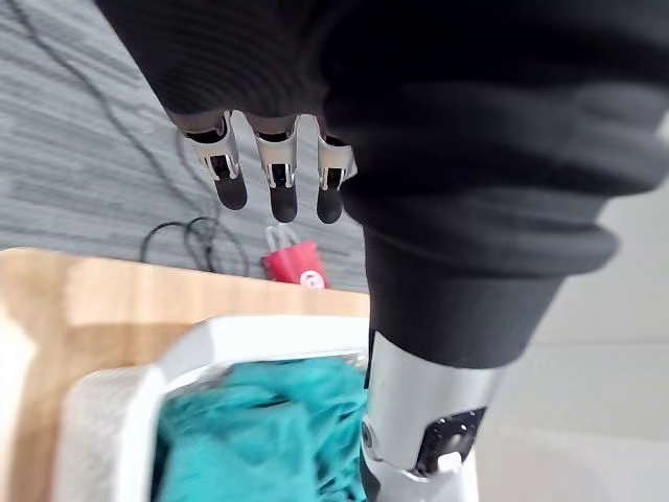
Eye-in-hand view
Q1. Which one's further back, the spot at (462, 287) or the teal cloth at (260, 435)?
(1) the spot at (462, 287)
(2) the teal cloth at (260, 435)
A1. (2)

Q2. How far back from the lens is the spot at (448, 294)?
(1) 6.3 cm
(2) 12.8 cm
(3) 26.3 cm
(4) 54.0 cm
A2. (1)

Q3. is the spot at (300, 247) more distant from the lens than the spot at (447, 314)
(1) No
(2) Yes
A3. (2)

